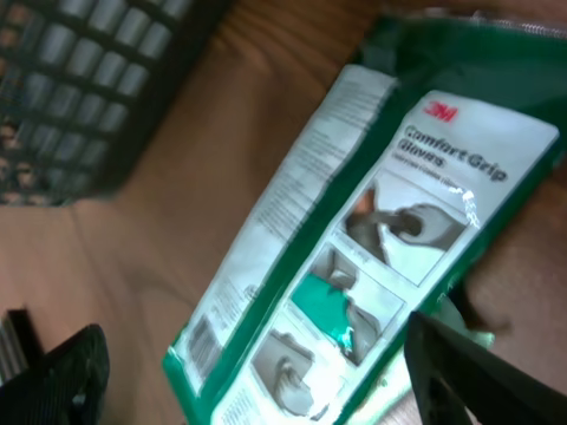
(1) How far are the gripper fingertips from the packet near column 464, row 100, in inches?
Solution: approx 6.2 inches
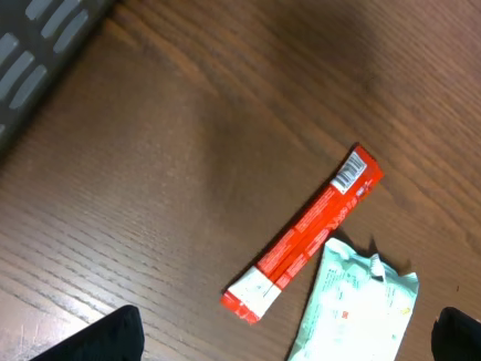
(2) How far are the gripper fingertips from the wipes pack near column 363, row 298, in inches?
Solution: approx 6.9 inches
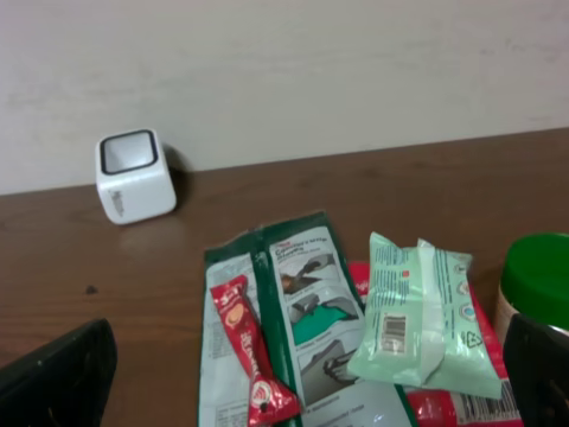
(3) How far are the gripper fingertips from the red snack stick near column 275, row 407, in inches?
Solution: approx 6.2 inches
